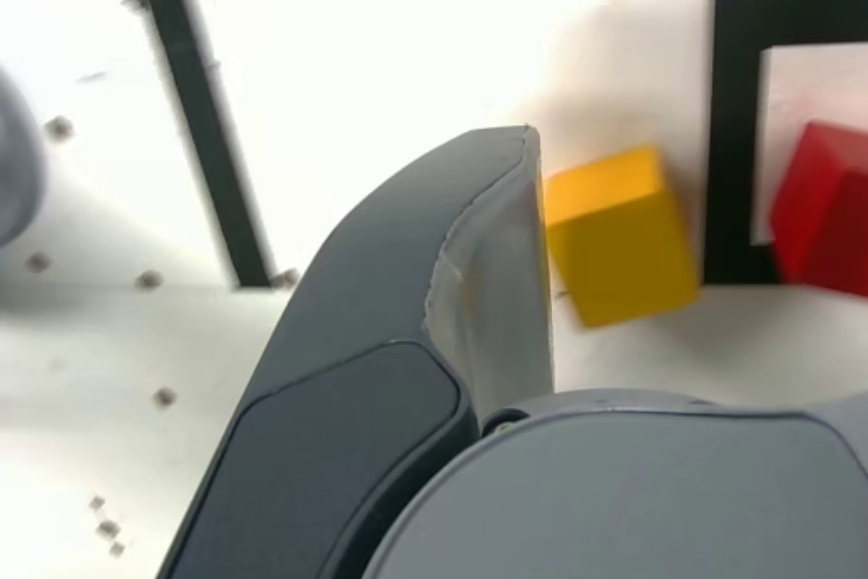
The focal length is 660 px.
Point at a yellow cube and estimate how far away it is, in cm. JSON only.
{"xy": [619, 236], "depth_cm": 19.9}
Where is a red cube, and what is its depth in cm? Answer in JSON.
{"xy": [862, 211], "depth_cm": 18.0}
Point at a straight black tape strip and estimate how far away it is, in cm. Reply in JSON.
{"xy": [193, 92], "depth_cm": 23.6}
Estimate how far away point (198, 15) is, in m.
0.223
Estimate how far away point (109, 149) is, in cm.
25.1
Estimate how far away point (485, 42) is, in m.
0.214
